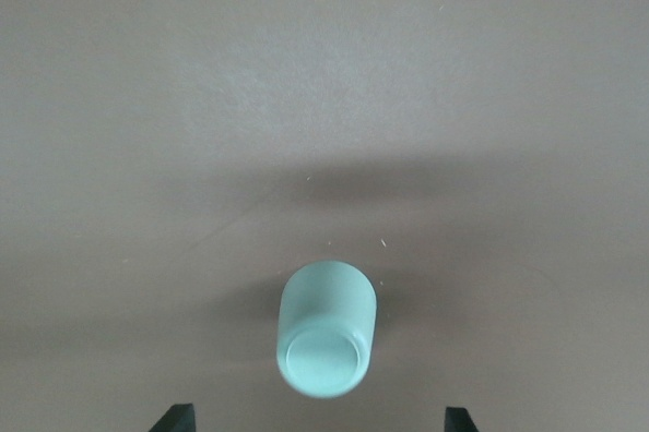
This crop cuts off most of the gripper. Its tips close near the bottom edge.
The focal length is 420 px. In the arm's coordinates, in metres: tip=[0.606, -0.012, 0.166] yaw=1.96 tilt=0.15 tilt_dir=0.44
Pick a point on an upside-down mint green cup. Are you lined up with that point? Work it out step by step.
Upside-down mint green cup: at (326, 328)
Spot straight below the gripper: (331, 323)
Gap right in the image ~ -0.003 m
Gap up in the image ~ -0.002 m
Image right, in the arm's axes = (cos(yaw), sin(yaw)) = (cos(1.96), sin(1.96)) = (-0.379, 0.925)
Image up, in the arm's axes = (-sin(yaw), cos(yaw)) = (-0.925, -0.379)
Move = gap right * image right + gap up * image up = -0.003 * (-0.379, 0.925) + (-0.002) * (-0.925, -0.379) = (0.003, -0.002) m
New position = tip + move = (0.606, -0.012) + (0.003, -0.002) = (0.609, -0.014) m
Length of the move = sqrt(0.003**2 + (-0.002)**2) = 0.004 m
Lined up (within 0.02 m)? 0.004 < 0.02, so yes
